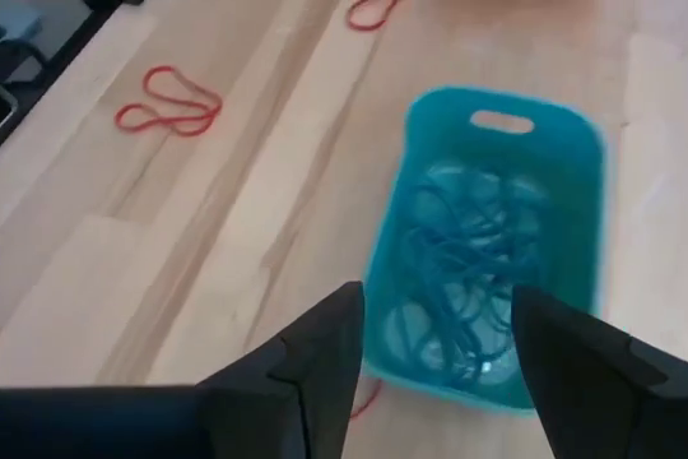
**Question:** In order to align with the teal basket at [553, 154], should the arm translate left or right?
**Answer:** right

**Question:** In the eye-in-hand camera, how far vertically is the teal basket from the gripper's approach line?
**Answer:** 1.6 cm up

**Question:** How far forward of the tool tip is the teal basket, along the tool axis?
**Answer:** approx. 13.7 cm

